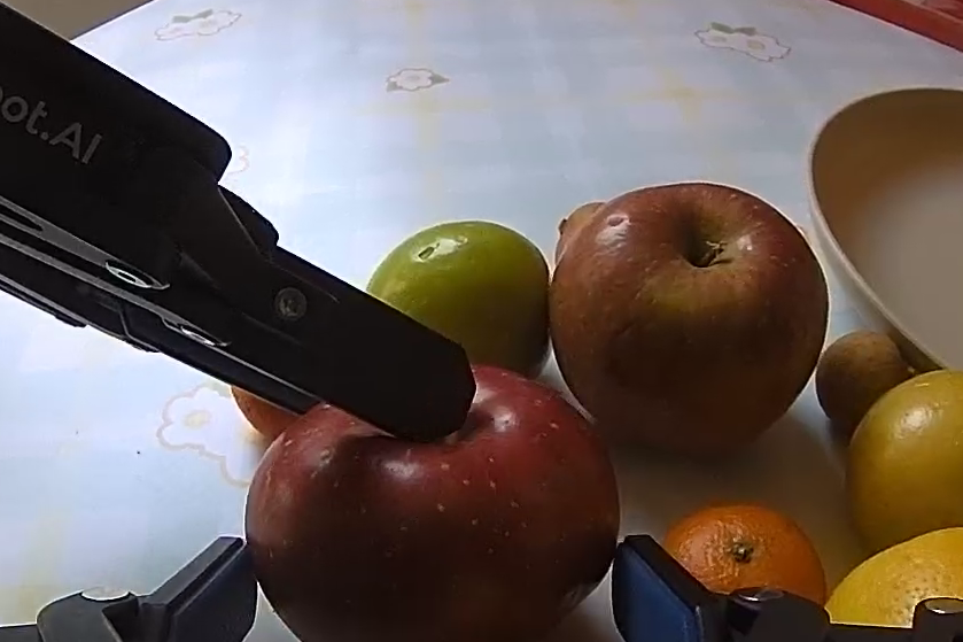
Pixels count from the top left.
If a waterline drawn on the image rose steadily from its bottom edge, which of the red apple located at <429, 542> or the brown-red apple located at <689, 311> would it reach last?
the brown-red apple
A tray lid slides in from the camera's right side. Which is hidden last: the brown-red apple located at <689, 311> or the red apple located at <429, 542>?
the red apple
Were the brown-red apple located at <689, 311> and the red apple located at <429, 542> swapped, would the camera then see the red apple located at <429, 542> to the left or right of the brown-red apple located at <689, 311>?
right
